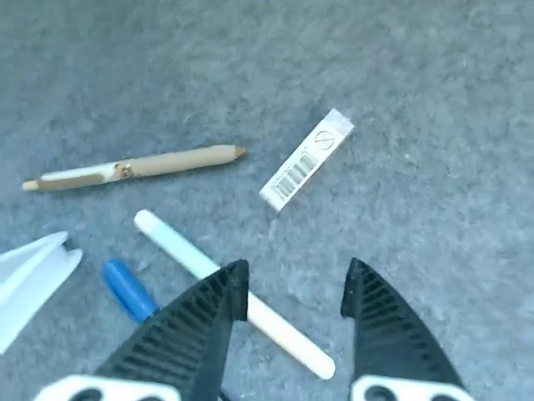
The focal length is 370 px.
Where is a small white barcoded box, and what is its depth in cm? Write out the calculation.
Location: (335, 127)
Opposite edges: (267, 202), (345, 116)
Span in the image = √((345 - 267)² + (202 - 116)²) = 116 px
Actual span ≈ 6.1 cm
Distance from the camera = focal length · actual span / span in the image = 370 · 6.1 / 116 = 19.5 cm
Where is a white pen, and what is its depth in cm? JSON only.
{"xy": [163, 236], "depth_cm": 21.7}
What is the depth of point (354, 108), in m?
0.21
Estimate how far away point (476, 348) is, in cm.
19.5
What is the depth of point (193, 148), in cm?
22.8
